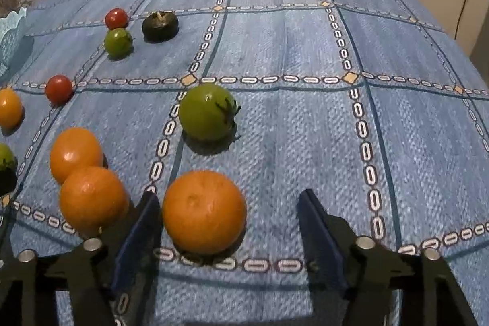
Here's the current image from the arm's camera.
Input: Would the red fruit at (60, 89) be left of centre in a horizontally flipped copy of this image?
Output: no
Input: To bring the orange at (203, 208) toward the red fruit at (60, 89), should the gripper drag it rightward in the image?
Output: no
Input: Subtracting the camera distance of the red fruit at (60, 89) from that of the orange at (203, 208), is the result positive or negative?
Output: negative
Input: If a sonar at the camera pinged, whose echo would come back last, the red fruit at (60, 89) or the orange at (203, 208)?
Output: the red fruit
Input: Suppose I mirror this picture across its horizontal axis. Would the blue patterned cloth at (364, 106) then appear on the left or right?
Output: right
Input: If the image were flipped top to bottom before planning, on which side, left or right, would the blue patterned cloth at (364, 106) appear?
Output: right
